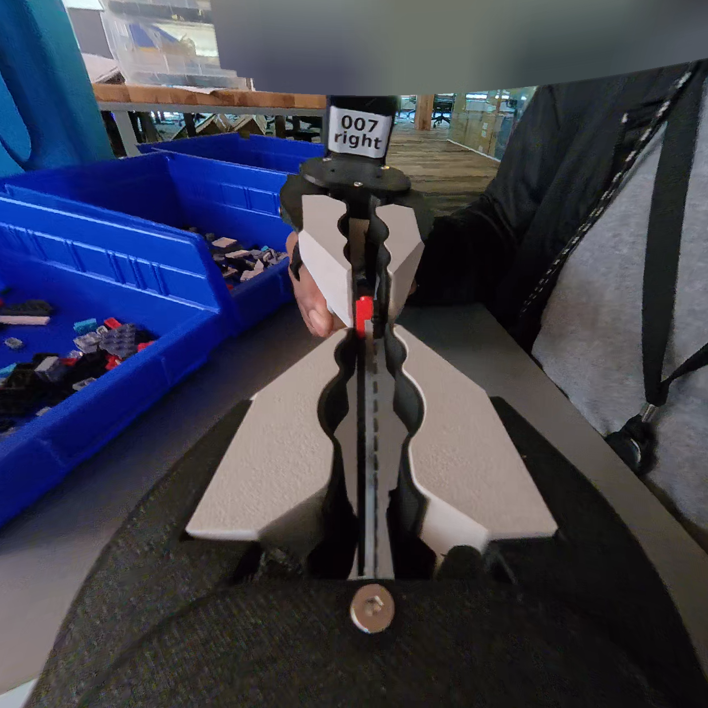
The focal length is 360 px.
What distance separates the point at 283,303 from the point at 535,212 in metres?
0.276

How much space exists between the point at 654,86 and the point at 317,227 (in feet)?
0.754

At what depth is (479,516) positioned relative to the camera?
64mm

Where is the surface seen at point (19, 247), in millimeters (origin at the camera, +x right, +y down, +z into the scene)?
(-311, -98, 355)

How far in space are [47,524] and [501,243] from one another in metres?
0.441

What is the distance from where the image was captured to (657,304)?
20.6cm

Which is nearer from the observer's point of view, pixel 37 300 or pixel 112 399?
pixel 112 399

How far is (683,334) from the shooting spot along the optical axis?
19.7 centimetres

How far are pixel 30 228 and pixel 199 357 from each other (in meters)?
0.203

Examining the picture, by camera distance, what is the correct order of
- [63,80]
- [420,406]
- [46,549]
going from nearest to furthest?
[420,406] < [46,549] < [63,80]

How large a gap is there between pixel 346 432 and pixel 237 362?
0.126 metres

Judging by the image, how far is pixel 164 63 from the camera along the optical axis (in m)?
1.301

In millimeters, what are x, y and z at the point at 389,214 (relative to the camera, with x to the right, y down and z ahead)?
(21, -81, 213)

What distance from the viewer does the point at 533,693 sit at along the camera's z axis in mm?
40

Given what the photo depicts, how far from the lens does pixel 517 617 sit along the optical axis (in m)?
0.047

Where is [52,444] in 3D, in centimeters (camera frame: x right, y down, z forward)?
(-16.1, 4.9, 19.9)

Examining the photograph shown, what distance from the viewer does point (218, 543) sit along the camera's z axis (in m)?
0.063

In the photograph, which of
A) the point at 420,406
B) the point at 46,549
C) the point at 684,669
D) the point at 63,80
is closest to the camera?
the point at 684,669

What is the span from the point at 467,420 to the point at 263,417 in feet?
0.166

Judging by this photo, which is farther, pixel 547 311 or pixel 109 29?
pixel 109 29

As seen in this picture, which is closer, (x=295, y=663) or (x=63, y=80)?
(x=295, y=663)

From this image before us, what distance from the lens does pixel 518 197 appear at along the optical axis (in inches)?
14.50

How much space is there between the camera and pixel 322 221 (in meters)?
0.196
